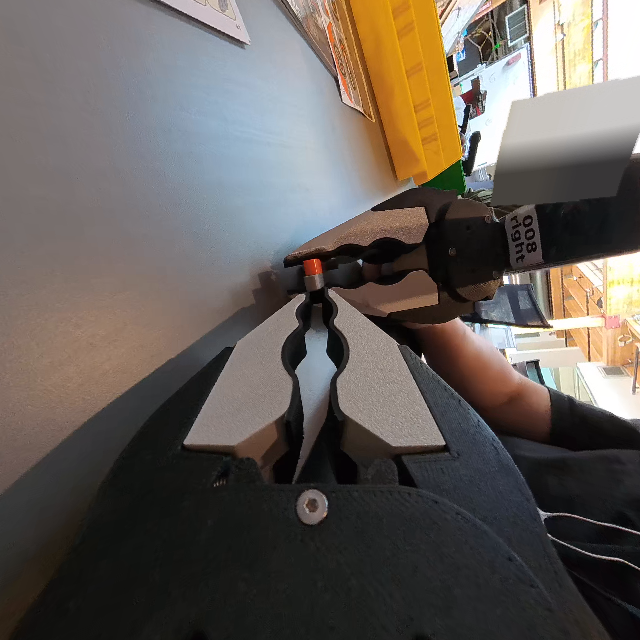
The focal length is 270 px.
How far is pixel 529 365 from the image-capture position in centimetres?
160.2

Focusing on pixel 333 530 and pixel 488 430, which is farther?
pixel 488 430

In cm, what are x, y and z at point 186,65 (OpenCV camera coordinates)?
(-6.4, -12.3, 13.0)

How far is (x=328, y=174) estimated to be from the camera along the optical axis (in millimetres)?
247

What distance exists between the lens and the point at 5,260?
0.071 metres

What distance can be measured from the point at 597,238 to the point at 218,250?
0.613 feet

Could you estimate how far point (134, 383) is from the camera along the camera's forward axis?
92 mm

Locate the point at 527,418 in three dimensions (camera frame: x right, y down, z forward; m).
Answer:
(0.269, 0.127, 0.349)

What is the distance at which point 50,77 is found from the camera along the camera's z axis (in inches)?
3.34

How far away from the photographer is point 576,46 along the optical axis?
4.306m

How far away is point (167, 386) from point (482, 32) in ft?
25.655

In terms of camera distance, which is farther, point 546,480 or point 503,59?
point 503,59

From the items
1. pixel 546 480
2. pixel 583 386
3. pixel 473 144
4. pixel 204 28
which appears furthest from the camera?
pixel 583 386

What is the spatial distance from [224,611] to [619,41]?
7.006 meters

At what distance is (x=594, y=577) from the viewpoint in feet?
0.645

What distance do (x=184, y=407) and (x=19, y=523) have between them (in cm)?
4.6

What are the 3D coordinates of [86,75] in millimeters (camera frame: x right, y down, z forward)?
(-81, -85, 93)

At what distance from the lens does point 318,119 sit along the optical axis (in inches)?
9.66

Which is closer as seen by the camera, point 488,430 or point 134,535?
point 134,535

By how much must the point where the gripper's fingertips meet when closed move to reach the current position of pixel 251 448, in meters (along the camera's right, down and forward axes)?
(-0.016, 0.046, -0.087)

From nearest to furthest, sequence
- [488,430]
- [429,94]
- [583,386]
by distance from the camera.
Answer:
1. [488,430]
2. [429,94]
3. [583,386]

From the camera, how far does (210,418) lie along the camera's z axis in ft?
0.233

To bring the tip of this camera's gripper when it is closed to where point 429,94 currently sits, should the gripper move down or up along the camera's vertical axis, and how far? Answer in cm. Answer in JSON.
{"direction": "up", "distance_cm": 31.9}

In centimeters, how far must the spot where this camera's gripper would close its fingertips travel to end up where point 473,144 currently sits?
106.3

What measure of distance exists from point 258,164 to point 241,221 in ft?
0.151

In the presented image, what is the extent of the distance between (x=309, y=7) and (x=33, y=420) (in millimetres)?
382

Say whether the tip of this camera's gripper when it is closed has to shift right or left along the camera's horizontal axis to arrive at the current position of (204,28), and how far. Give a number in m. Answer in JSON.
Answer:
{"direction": "left", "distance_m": 0.061}
